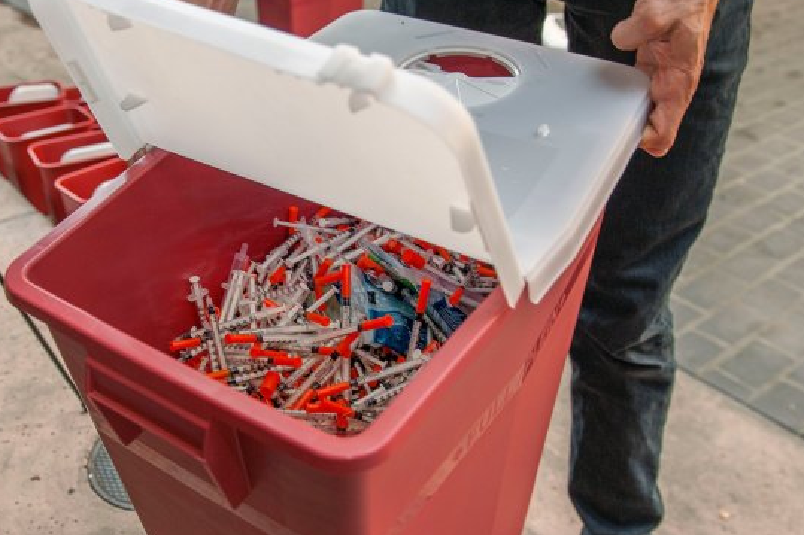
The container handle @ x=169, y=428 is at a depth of 77.8 cm.
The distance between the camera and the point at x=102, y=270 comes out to 88.4 cm.
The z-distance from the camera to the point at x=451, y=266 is 102.8 cm.
